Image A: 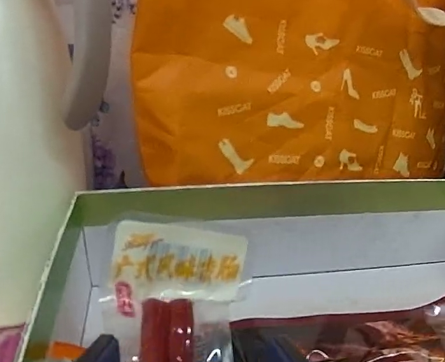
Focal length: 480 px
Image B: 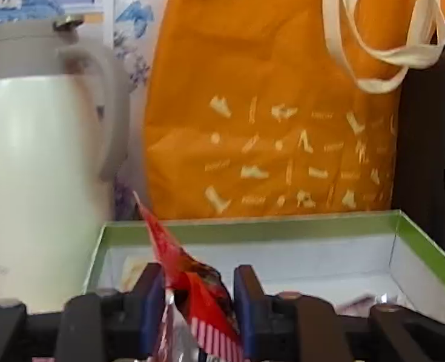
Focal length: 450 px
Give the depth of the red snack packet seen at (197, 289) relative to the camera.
141 mm.
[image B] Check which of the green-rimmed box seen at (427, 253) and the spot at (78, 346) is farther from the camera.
The green-rimmed box seen at (427, 253).
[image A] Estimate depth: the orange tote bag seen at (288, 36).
306 mm.
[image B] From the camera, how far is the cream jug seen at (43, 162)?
343 mm.
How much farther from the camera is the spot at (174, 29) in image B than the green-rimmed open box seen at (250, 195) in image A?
48 mm.
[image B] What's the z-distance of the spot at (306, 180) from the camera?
433 mm.
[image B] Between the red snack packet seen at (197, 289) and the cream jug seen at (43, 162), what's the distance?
248 mm.
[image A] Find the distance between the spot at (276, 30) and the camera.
301 mm.
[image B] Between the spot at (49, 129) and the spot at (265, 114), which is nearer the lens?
The spot at (49, 129).
